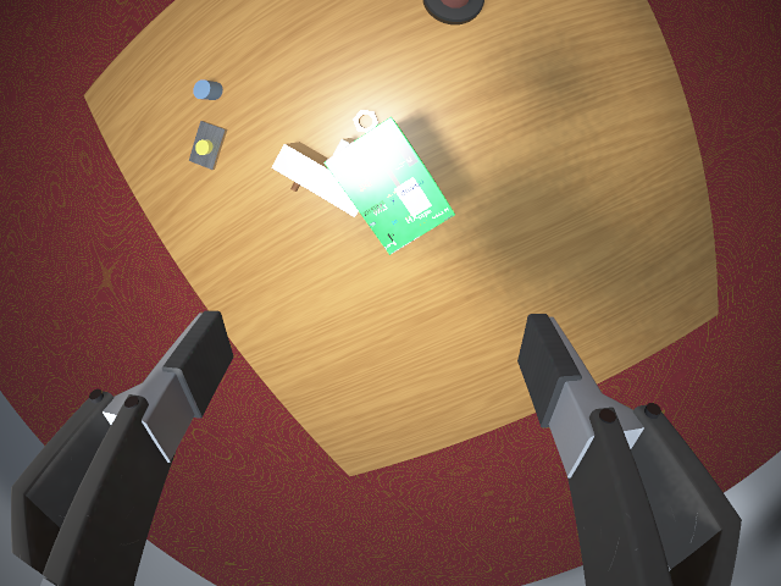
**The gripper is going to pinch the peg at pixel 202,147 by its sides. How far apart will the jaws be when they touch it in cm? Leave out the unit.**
2.5

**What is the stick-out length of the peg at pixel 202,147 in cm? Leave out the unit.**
1.4

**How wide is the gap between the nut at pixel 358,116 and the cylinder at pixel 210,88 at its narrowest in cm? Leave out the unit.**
22.2

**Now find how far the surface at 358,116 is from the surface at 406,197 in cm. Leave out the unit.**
25.1

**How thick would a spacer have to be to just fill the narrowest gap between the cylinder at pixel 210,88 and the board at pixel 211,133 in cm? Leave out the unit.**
3.7

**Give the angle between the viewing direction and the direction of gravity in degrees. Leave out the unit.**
25

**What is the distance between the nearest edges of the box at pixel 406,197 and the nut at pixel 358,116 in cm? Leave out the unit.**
0.9

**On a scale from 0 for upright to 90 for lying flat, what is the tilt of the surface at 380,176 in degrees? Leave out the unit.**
90

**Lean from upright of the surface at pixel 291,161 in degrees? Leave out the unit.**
90

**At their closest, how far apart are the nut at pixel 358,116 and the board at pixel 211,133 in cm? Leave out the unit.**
20.7

